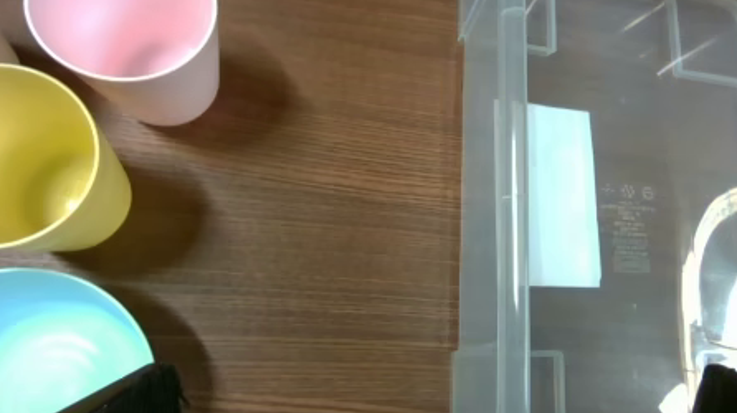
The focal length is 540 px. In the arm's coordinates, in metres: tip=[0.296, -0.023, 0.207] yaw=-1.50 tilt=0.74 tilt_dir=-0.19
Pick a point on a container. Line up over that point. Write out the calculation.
Container: pixel (716, 43)
Where the gripper would land: (347, 354)
Offset right in the image ≈ 0.272 m
Offset up in the image ≈ 0.236 m
Image right, in the arm's axes = (cos(yaw), sin(yaw)) = (cos(-1.50), sin(-1.50)) = (0.071, -0.997)
Image up, in the arm's axes = (-sin(yaw), cos(yaw)) = (0.997, 0.071)
Move = offset right × image right + offset up × image up = 0.272 × (0.071, -0.997) + 0.236 × (0.997, 0.071) = (0.255, -0.254) m
New position = tip + move = (0.296, -0.023) + (0.255, -0.254) = (0.551, -0.277) m
Length of the move = √(0.255² + (-0.254)²) = 0.360 m
Lined up before moving (within 0.02 m)? 0.360 ≥ 0.02, so no
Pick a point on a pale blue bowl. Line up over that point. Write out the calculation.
Pale blue bowl: pixel (27, 339)
Where the gripper would land: (347, 354)
Offset right in the image ≈ -0.161 m
Offset up in the image ≈ 0.005 m
Image right, in the arm's axes = (cos(yaw), sin(yaw)) = (cos(-1.50), sin(-1.50)) = (0.071, -0.997)
Image up, in the arm's axes = (-sin(yaw), cos(yaw)) = (0.997, 0.071)
Move = offset right × image right + offset up × image up = -0.161 × (0.071, -0.997) + 0.005 × (0.997, 0.071) = (-0.006, 0.161) m
New position = tip + move = (0.296, -0.023) + (-0.006, 0.161) = (0.290, 0.138) m
Length of the move = √((-0.006)² + 0.161²) = 0.161 m
Lined up before moving (within 0.02 m)? 0.161 ≥ 0.02, so no
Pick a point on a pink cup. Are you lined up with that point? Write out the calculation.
Pink cup: pixel (121, 7)
Where the gripper would land: (347, 354)
Offset right in the image ≈ -0.130 m
Offset up in the image ≈ 0.174 m
Image right, in the arm's axes = (cos(yaw), sin(yaw)) = (cos(-1.50), sin(-1.50)) = (0.071, -0.997)
Image up, in the arm's axes = (-sin(yaw), cos(yaw)) = (0.997, 0.071)
Move = offset right × image right + offset up × image up = -0.130 × (0.071, -0.997) + 0.174 × (0.997, 0.071) = (0.164, 0.142) m
New position = tip + move = (0.296, -0.023) + (0.164, 0.142) = (0.460, 0.119) m
Length of the move = √(0.164² + 0.142²) = 0.217 m
Lined up (within 0.02 m)? 0.217 ≥ 0.02, so no
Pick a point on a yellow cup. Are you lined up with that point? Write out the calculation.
Yellow cup: pixel (19, 177)
Where the gripper would land: (347, 354)
Offset right in the image ≈ -0.173 m
Offset up in the image ≈ 0.085 m
Image right, in the arm's axes = (cos(yaw), sin(yaw)) = (cos(-1.50), sin(-1.50)) = (0.071, -0.997)
Image up, in the arm's axes = (-sin(yaw), cos(yaw)) = (0.997, 0.071)
Move = offset right × image right + offset up × image up = -0.173 × (0.071, -0.997) + 0.085 × (0.997, 0.071) = (0.072, 0.179) m
New position = tip + move = (0.296, -0.023) + (0.072, 0.179) = (0.368, 0.156) m
Length of the move = √(0.072² + 0.179²) = 0.193 m
Lined up (within 0.02 m)? 0.193 ≥ 0.02, so no
